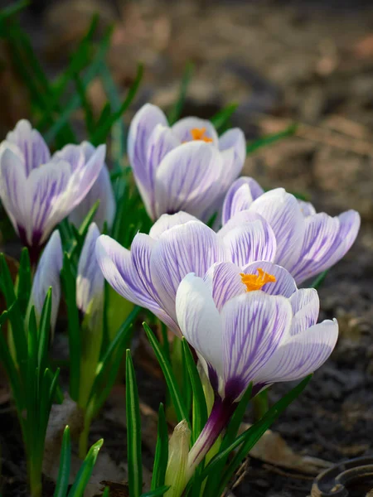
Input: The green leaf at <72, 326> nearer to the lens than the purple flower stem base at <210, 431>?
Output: no
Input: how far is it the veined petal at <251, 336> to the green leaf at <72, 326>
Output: 11.8cm
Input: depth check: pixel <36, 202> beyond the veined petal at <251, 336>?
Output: yes
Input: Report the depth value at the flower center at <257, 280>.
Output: 41.1cm
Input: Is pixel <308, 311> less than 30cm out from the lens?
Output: no
